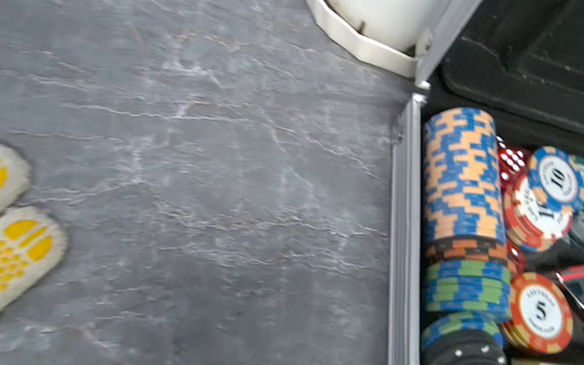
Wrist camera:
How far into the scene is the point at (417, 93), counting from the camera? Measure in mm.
218 millimetres.

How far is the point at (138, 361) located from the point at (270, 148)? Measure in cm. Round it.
13 centimetres.

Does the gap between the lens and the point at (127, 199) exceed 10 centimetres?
Yes.

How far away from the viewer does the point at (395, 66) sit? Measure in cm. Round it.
27 centimetres.

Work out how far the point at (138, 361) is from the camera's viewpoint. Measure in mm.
163 millimetres.

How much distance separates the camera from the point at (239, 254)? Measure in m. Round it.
0.19 metres.

